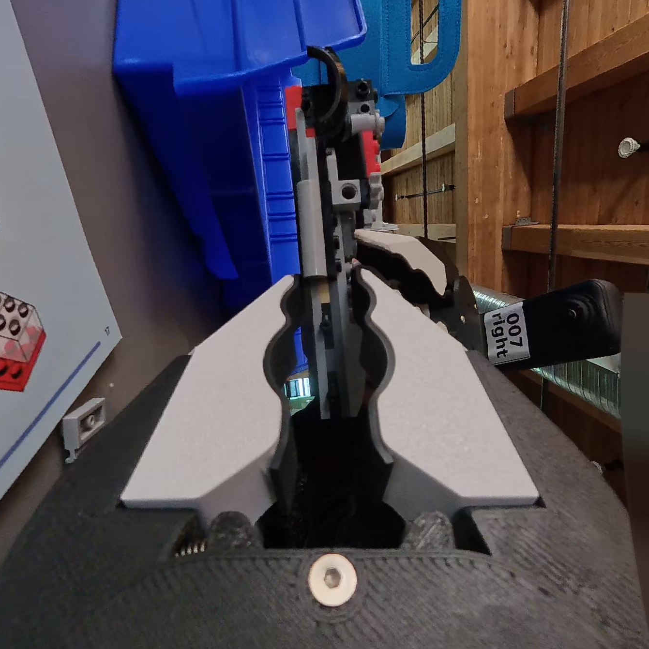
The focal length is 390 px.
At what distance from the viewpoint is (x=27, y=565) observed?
57mm

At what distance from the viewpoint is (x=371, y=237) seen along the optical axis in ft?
0.576

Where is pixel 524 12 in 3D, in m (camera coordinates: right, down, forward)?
(1.813, -2.828, 3.439)

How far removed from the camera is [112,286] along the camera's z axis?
0.450 feet

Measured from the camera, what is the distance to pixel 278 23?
15.7 centimetres

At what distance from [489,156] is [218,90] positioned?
4247 mm

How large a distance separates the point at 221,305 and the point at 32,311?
28.1 cm

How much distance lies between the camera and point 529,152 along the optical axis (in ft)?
12.368

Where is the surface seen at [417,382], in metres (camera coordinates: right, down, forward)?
(0.021, 0.013, 0.086)

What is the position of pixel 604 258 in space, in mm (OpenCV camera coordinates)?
(1973, -470, 2701)

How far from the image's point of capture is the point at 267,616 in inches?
1.89

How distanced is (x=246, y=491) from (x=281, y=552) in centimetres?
1.7

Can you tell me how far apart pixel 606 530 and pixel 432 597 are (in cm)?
3.1

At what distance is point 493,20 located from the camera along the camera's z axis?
3432 mm

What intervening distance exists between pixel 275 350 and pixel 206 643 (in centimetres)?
6.1

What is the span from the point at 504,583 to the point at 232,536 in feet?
0.124

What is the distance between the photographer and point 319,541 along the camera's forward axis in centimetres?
15.8

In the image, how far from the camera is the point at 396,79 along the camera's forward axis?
515 millimetres
